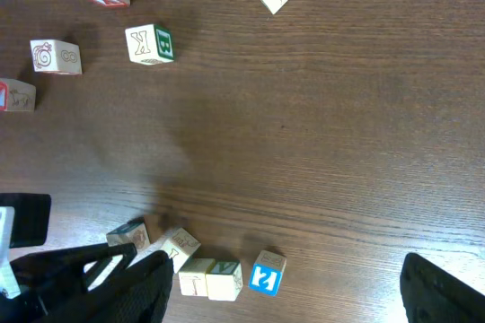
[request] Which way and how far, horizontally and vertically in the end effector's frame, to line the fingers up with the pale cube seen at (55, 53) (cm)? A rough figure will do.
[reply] left by 24 cm; up by 5 cm
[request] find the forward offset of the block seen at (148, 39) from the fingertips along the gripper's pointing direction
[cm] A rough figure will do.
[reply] approximately 22 cm
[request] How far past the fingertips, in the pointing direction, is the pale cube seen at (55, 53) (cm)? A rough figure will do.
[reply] approximately 24 cm
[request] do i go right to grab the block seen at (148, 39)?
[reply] no
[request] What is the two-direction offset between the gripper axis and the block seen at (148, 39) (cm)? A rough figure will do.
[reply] left by 13 cm; up by 6 cm
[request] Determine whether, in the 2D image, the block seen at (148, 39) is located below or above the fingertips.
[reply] above
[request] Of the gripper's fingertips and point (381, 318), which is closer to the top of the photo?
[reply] the gripper's fingertips
